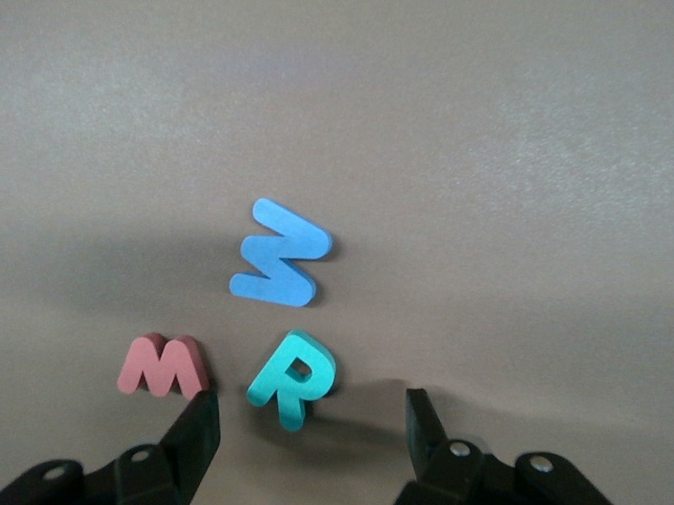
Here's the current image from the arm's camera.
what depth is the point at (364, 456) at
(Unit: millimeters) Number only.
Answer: 164
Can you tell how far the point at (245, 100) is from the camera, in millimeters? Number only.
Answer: 156
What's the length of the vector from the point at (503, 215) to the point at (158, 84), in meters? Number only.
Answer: 0.142
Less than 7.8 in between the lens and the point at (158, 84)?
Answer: Yes.
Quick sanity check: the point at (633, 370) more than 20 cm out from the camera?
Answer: No.
